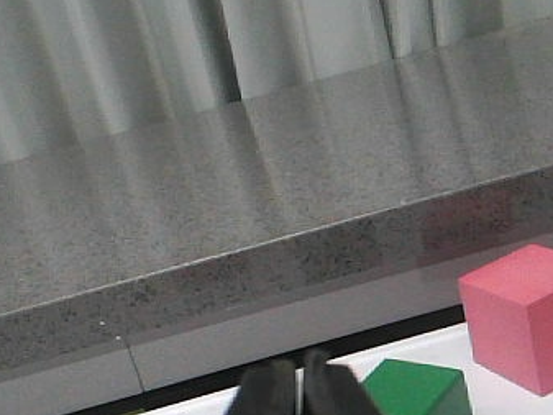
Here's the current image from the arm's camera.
Judge whether the spot at x=215, y=112 lies more than 1.6 m away from the camera.
No.
Depth estimate for the spot at x=468, y=225, please.
Roughly 0.540 m.
If I'm looking through this camera, how far away is the spot at x=82, y=58?
Close to 1.130 m.
Of the spot at x=404, y=13 and the spot at x=516, y=240, is the latter farther from the camera?
No.
Compare the depth of the spot at x=540, y=173 and the spot at x=125, y=118; which is closer to the camera?
Pretty sure it's the spot at x=540, y=173.
If you stretched a string from the spot at x=404, y=13 straight to the spot at x=540, y=173, how long would it be?
Close to 0.649 m.
What's the length of the vector from the spot at x=82, y=58 to the spot at x=125, y=118?
Roughly 0.099 m in a straight line.
distance from the spot at x=516, y=240 to the spot at x=468, y=225?
Best guess: 0.037 m.
